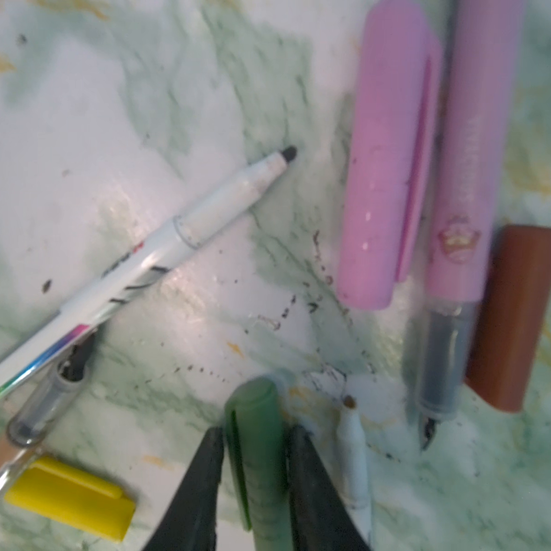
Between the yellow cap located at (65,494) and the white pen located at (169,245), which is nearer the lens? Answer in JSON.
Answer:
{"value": "white pen"}
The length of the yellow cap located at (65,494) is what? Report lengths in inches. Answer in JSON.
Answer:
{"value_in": 1.5}
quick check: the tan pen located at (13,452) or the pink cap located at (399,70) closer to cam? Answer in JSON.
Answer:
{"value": "pink cap"}
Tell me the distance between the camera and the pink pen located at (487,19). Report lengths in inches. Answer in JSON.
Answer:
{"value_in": 2.3}
